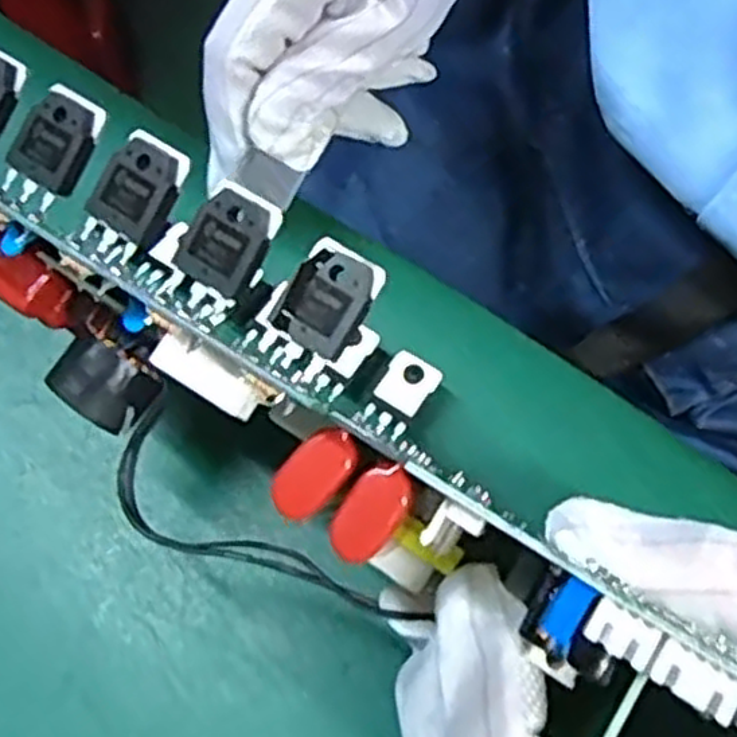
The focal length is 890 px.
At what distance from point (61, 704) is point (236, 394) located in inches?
5.34

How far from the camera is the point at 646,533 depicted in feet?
0.618

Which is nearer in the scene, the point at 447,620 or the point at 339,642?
the point at 447,620

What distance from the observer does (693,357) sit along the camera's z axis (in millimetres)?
359

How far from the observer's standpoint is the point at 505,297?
0.446 meters

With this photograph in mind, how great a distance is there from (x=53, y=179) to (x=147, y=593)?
0.449ft

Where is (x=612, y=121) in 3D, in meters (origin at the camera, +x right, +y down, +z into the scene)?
(0.092, -0.093, 0.325)

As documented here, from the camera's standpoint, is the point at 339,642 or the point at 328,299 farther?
the point at 339,642

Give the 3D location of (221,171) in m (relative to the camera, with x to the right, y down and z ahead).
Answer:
(-0.049, -0.066, 0.289)

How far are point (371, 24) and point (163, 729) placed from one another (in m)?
0.215

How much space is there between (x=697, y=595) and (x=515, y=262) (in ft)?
0.940

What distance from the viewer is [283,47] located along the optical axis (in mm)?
273

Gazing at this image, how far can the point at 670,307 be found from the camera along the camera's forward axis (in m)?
0.352

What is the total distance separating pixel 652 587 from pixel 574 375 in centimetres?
11.9

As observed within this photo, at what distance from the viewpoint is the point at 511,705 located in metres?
0.165

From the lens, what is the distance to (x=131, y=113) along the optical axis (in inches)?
13.35

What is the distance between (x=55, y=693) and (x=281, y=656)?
0.064 metres

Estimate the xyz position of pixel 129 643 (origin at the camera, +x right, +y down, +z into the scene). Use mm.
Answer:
(-68, 78, 267)

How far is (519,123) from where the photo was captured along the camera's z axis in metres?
0.466

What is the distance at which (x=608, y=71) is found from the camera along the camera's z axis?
314 mm
